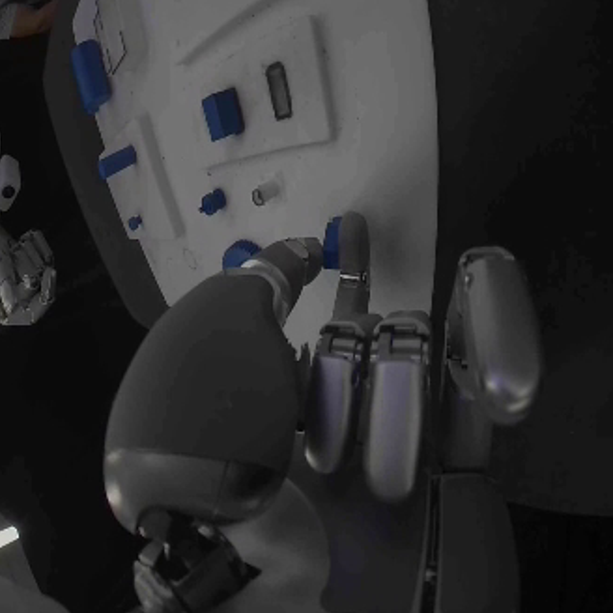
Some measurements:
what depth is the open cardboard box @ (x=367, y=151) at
not in frame
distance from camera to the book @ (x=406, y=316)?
not found
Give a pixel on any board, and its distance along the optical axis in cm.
(x=352, y=47), 9.5 cm
